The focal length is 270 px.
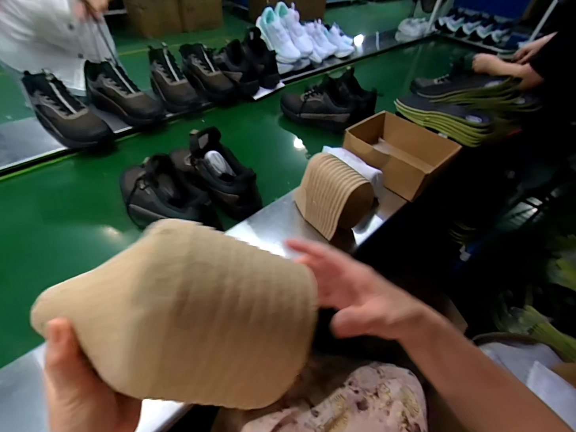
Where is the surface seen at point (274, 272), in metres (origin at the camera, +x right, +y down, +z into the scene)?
(-0.009, 0.037, 0.174)

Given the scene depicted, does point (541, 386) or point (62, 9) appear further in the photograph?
point (62, 9)

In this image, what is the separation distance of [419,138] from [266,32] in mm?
772

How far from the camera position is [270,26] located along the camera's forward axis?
43.02 inches

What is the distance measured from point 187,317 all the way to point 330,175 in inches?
16.50

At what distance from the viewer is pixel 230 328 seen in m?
0.15

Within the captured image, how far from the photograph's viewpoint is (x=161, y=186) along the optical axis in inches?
23.53

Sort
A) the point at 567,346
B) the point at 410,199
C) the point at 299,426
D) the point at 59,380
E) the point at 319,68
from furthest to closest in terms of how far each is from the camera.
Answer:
the point at 319,68, the point at 567,346, the point at 410,199, the point at 299,426, the point at 59,380

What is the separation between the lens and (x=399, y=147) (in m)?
0.88

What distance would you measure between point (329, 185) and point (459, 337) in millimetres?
318

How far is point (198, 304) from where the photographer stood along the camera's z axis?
0.472 ft

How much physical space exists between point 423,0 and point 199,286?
8.497 ft

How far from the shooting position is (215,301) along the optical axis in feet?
0.48

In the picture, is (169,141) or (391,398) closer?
(391,398)

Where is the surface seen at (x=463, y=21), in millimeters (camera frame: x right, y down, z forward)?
(1136, -1260, 1740)

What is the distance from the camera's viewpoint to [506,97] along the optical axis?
0.82m

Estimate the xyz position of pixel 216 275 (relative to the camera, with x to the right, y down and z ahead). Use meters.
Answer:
(-0.041, 0.033, 0.151)

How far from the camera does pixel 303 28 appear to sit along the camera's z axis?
3.935ft

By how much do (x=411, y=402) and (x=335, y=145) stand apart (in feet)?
2.63

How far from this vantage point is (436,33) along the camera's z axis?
1.89 metres

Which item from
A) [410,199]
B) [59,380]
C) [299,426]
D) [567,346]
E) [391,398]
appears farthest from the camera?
[567,346]

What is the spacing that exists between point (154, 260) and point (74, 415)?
0.15 m

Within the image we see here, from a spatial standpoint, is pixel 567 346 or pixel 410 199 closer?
pixel 410 199
